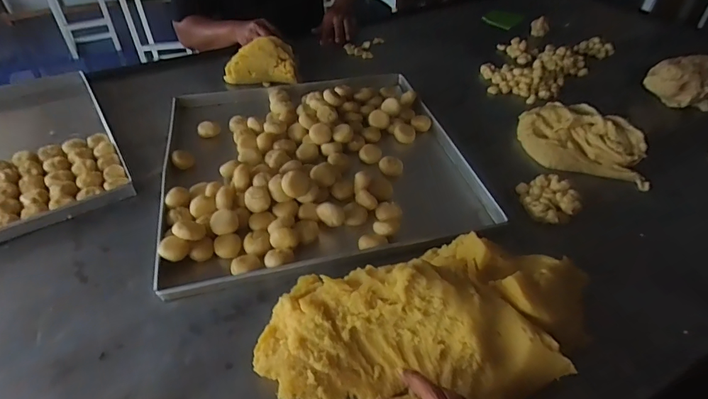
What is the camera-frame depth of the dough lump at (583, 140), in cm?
83.0
